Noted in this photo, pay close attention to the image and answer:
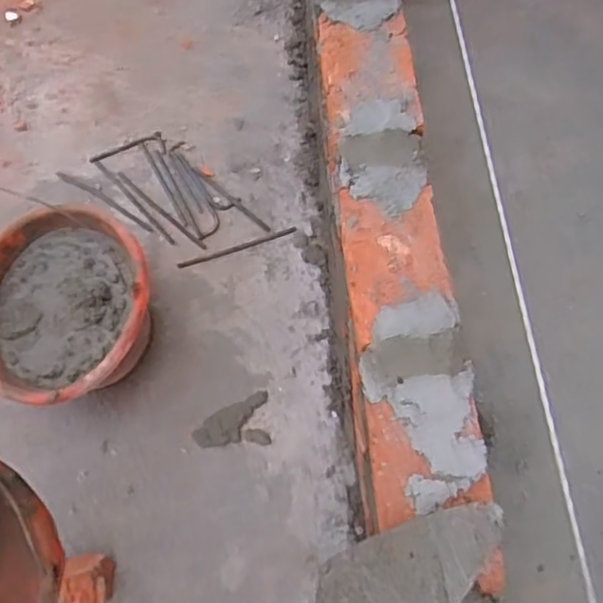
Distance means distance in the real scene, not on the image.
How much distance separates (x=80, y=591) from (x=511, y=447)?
1.852ft

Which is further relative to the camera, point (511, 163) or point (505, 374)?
point (511, 163)

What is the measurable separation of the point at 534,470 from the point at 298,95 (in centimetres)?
68.2

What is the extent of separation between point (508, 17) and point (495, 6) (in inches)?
2.48

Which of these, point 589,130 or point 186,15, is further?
point 186,15

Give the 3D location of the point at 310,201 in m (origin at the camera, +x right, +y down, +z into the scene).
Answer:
(0.014, -0.157, 1.011)

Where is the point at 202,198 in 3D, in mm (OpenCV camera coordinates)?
(-157, -163, 1025)

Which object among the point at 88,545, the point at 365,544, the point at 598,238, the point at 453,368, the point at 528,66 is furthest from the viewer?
the point at 528,66

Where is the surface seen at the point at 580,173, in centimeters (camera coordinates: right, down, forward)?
(43.9, -20.1, 100.7)

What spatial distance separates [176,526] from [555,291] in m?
0.615

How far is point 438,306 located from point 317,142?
0.492m

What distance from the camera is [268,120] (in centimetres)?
105.2

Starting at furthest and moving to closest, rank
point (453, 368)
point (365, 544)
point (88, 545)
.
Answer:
1. point (88, 545)
2. point (453, 368)
3. point (365, 544)

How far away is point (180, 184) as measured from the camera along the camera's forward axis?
103.5 centimetres

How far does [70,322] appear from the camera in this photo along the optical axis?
826mm

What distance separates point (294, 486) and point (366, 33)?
581 millimetres

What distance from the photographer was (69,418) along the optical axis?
92.1cm

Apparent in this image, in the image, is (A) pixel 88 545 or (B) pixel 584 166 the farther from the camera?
(B) pixel 584 166

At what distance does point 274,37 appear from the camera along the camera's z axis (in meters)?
1.118

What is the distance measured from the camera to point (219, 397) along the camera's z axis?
2.977 feet

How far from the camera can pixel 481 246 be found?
92.2 centimetres

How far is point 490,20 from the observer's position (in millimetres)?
1160

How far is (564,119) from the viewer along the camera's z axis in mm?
1043
